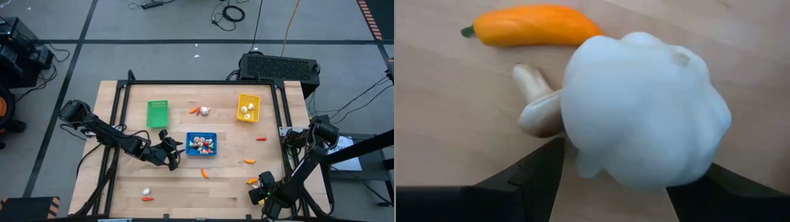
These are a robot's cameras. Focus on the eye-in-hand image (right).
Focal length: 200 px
Please work out how wide the white garlic bulb at (642, 111) is. Measure in centimeters. Leave out the unit. Answer: 5.6
Which lies at the greater depth: the orange pepper at (535, 26) or the white garlic bulb at (642, 111)? Answer: orange pepper
